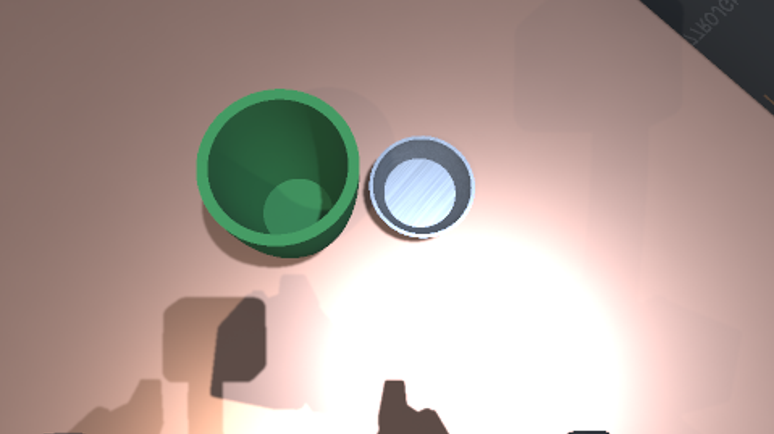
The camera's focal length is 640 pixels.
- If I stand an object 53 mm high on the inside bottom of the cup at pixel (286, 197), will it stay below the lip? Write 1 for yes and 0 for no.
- 1
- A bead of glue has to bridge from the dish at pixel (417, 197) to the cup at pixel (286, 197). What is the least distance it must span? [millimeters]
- 12 mm
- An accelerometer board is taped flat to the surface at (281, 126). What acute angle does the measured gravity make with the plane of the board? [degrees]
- 4 degrees
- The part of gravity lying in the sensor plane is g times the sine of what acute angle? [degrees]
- 13 degrees
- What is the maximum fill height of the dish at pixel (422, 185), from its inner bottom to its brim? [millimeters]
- 13 mm
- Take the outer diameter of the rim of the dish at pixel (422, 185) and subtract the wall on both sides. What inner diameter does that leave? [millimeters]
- 49 mm
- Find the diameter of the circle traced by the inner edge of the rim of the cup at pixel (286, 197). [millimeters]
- 55 mm
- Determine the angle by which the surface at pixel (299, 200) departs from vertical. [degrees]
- 90 degrees
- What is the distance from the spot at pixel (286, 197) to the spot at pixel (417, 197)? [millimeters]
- 68 mm
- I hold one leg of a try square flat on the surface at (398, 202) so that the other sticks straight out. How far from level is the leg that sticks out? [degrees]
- 89 degrees
